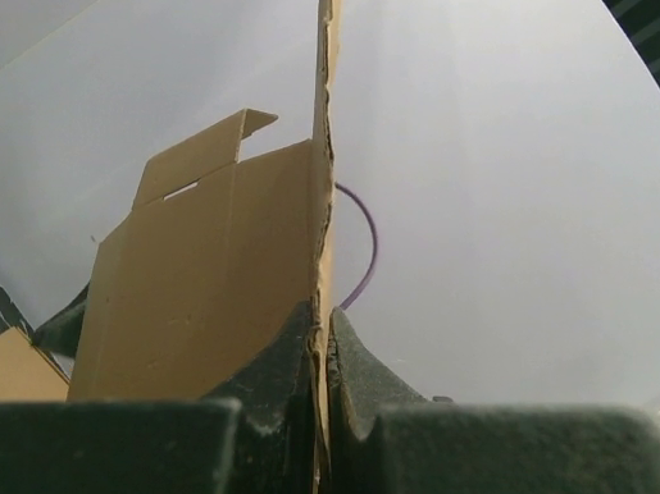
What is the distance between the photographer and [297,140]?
76.0cm

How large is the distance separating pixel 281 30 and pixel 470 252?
439 mm

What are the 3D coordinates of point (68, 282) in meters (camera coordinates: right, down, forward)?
(-0.401, 0.054, 0.764)

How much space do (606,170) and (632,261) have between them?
13.9 centimetres

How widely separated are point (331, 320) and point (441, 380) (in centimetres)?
67.0

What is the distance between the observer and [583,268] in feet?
2.42

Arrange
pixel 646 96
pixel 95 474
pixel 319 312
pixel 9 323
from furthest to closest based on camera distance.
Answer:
pixel 646 96 > pixel 9 323 > pixel 319 312 > pixel 95 474

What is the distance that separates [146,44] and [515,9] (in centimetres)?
55.6

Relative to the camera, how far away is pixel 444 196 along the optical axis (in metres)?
0.74

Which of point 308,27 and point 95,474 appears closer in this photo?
point 95,474

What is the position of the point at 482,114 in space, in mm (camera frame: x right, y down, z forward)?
(223, -193, 735)

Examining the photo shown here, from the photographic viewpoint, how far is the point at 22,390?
565mm

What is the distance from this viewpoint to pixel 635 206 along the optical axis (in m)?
0.73

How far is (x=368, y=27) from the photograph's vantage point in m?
0.74

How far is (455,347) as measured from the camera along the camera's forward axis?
749mm

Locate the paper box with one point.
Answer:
(209,288)

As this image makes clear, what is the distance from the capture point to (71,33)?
77.2cm
